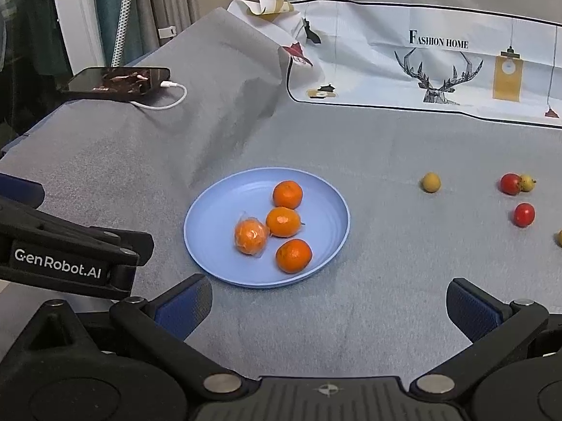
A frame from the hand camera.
1. If the bare orange located at (x=294, y=254) and the small red tomato located at (x=525, y=212) were packed into a tray keeping their left-to-right order from the photo, which end would the small red tomato located at (x=525, y=212) go in, left or right?
A. left
B. right
B
2. If a robot misplaced the small red tomato located at (x=525, y=212) onto the bare orange located at (x=294, y=254)'s location, which direction in the image fixes it, left or right?
A. right
B. left
A
3. To blur out the part of the grey cloth located at (x=119, y=165) for privacy, which half of the image should I blur, right or left?
A. right
B. left
B
